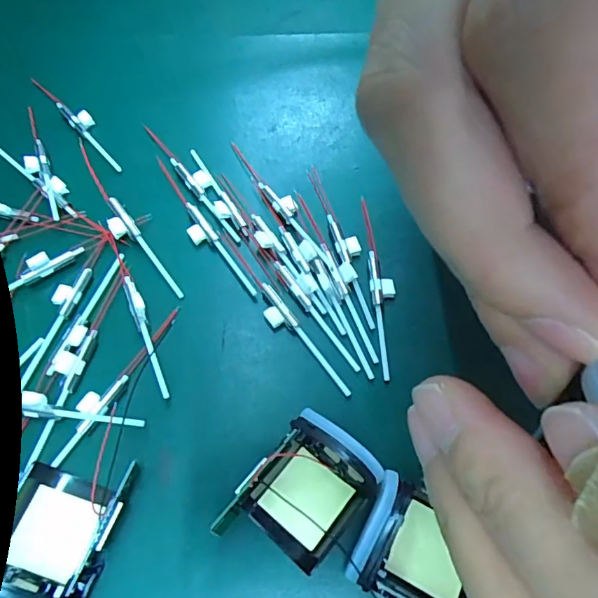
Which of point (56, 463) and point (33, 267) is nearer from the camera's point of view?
point (56, 463)

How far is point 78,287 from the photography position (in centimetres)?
21.3

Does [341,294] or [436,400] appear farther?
[341,294]

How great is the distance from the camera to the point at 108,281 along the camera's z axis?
8.56 inches

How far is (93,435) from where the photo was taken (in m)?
0.186

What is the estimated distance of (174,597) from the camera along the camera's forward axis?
0.164m

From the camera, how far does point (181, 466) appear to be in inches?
7.28

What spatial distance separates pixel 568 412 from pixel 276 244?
167mm

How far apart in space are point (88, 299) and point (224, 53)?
176mm

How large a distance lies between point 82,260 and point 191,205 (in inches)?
2.17

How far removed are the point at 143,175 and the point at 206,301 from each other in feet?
0.261

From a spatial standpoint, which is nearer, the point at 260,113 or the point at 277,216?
the point at 277,216

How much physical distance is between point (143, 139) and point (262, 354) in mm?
135

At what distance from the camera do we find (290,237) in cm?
22.5

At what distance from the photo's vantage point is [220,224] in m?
0.231

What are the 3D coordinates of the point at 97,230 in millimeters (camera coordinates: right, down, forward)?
(-93, -31, 228)

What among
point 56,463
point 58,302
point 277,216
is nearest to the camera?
point 56,463

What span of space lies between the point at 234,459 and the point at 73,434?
0.060 metres

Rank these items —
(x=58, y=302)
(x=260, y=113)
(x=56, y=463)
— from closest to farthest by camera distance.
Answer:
1. (x=56, y=463)
2. (x=58, y=302)
3. (x=260, y=113)

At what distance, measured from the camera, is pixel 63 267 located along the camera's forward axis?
21.8 centimetres

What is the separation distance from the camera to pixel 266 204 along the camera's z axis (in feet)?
0.776

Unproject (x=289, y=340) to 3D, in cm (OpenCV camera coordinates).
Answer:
(-0.4, 1.7, 20.6)

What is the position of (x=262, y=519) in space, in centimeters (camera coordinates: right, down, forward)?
(-1.3, 7.8, 17.4)
